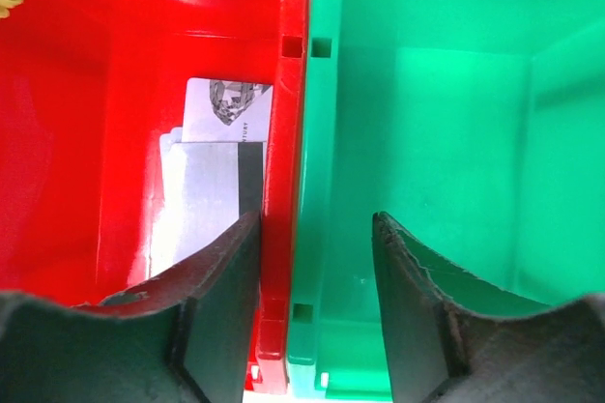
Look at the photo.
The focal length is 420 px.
Q: Give the straight-line distance between the red bin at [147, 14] and the tool tip. I need it in millimetres.
A: 121 mm.
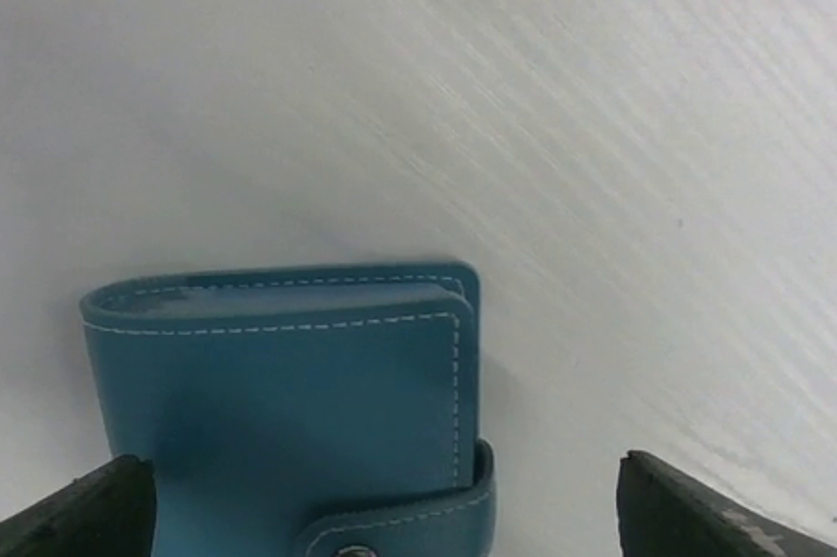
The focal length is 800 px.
Q: Give the straight-line distance between the card holder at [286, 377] and the tool tip. I need it in millimetres.
A: 24 mm.
